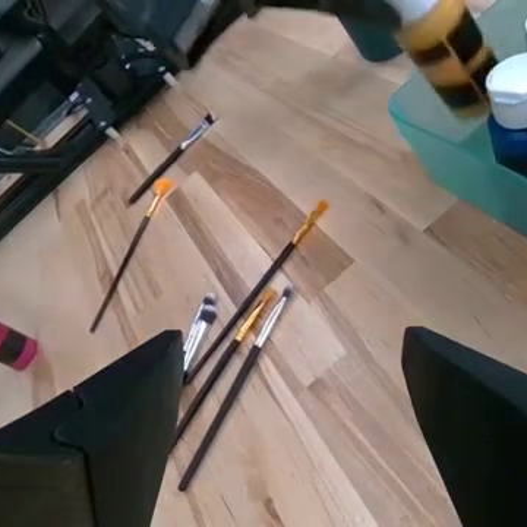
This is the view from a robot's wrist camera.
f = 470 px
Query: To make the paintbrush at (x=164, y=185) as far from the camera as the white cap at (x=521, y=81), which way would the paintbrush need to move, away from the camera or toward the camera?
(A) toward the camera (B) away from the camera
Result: (A) toward the camera
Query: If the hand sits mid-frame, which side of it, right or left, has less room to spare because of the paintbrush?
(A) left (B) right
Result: (A) left
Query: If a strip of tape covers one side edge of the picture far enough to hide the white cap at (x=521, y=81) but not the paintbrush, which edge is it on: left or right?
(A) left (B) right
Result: (B) right
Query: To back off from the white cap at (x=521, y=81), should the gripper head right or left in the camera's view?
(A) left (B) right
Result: (A) left
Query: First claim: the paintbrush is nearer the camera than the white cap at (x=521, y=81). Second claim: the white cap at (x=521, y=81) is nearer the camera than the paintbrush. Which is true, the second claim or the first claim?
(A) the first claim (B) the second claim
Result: (B) the second claim
